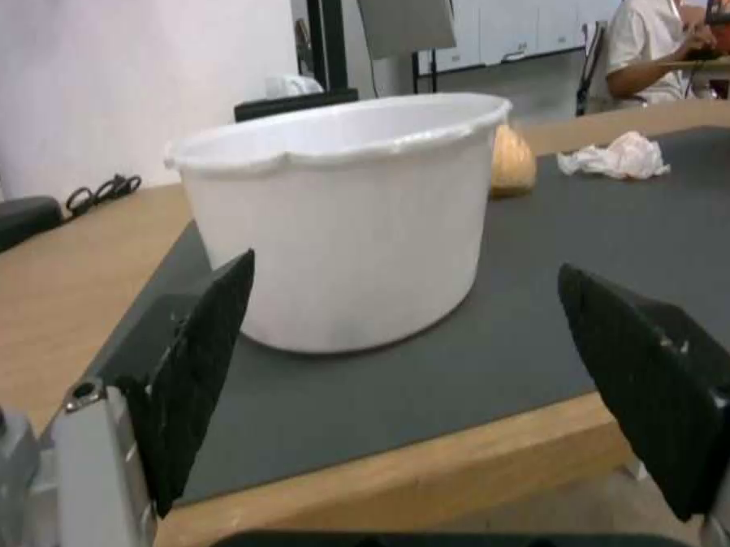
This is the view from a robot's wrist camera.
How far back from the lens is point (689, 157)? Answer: Around 46.3 cm.
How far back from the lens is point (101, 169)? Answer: Around 70.3 cm.
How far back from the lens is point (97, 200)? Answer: Around 62.7 cm.
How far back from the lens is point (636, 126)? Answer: Around 66.5 cm.
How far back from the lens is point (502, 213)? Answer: Around 38.2 cm.
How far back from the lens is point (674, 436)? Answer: Around 7.7 cm.
